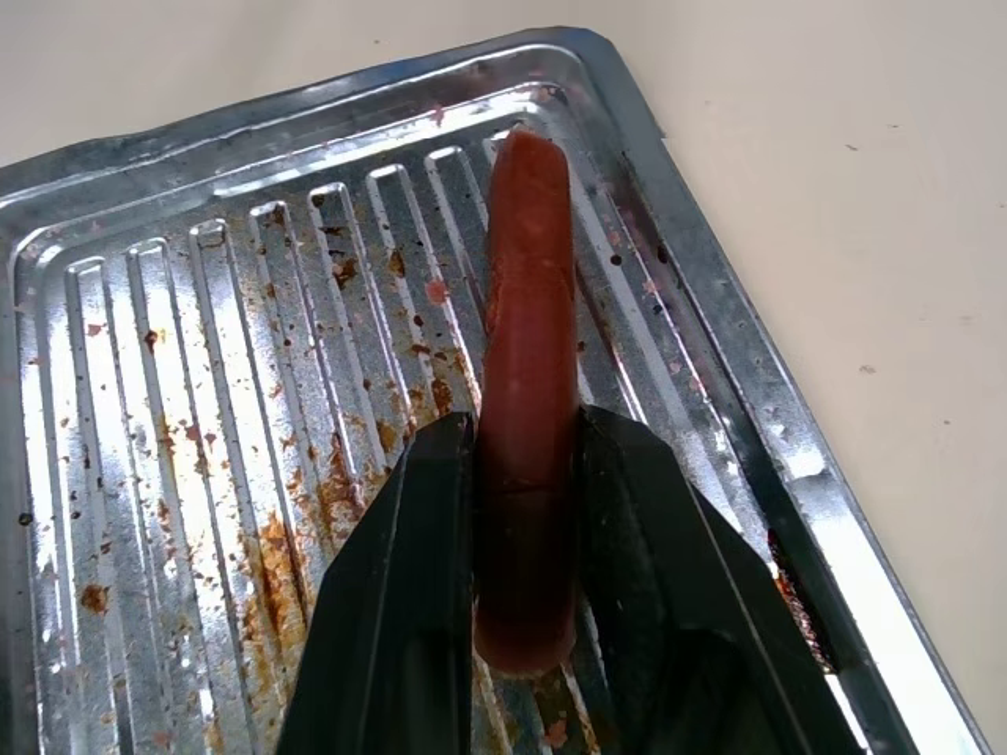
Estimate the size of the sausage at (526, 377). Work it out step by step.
Physical size ≈ 9.0 cm
Endpoints: (523, 674), (530, 134)
Size in pixels = sqrt((530 - 523)^2 + (674 - 134)^2) = 540 px
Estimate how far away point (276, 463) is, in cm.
11.6
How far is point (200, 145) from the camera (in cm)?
13.4
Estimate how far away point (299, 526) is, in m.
0.111
